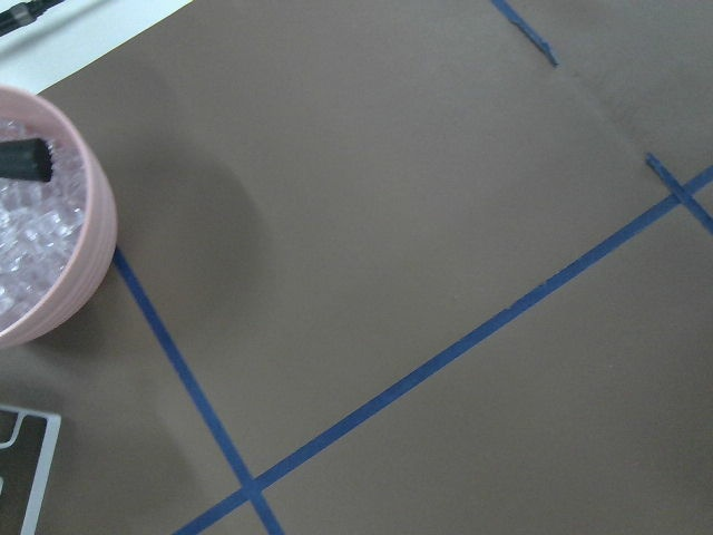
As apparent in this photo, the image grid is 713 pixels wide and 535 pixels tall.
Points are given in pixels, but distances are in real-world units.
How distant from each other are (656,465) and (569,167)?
0.753ft

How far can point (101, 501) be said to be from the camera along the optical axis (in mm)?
380

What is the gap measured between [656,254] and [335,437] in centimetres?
28.0

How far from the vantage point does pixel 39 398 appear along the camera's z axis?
0.402 m

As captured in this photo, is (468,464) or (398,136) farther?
(398,136)

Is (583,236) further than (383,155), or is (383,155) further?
(383,155)

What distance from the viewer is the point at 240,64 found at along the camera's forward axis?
1.516ft

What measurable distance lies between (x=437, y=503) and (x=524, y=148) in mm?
282

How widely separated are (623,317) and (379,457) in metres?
0.208

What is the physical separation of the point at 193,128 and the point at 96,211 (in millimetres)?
135

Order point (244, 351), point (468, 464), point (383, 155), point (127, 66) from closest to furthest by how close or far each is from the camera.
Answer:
point (468, 464) < point (244, 351) < point (383, 155) < point (127, 66)

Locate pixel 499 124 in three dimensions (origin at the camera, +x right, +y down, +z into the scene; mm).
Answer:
(119, -122, 431)

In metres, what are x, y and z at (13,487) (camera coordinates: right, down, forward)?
(-0.253, 0.160, 0.380)

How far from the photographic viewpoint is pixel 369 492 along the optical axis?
1.210 feet

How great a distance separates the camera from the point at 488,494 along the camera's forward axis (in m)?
0.363

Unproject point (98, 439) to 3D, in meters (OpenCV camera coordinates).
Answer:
(-0.195, 0.128, 0.391)

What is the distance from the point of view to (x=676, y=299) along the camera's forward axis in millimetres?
387

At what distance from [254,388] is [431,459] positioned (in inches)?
5.53

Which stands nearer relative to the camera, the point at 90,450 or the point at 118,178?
the point at 90,450

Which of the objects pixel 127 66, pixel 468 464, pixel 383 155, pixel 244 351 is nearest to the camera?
pixel 468 464

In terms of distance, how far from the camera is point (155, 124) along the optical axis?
453mm

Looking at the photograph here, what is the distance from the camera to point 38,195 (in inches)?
15.30

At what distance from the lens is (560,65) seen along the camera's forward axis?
0.441m
